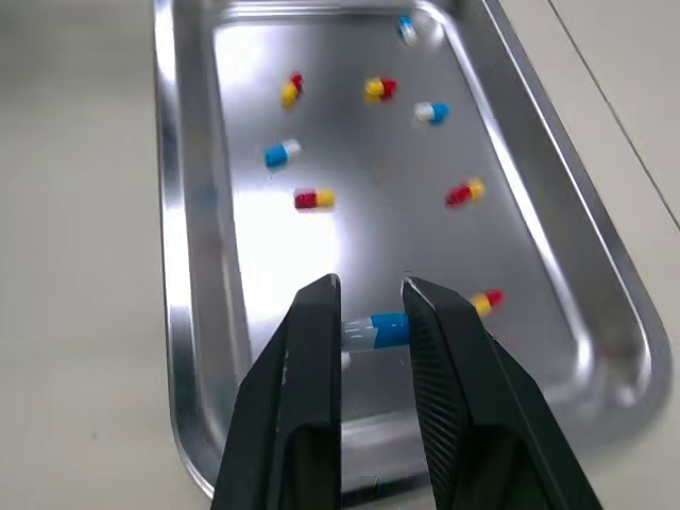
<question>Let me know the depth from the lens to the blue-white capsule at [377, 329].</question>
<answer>Roughly 9.3 centimetres.</answer>
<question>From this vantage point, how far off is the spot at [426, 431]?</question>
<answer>Roughly 7.8 centimetres.</answer>
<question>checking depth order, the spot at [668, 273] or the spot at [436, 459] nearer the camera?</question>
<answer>The spot at [436, 459].</answer>
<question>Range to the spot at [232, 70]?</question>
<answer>Roughly 24.0 centimetres.</answer>
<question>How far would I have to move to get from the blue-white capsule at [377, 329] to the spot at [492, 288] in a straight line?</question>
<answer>Roughly 13.3 centimetres.</answer>
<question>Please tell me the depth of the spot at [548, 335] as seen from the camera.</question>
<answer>Roughly 20.0 centimetres.</answer>
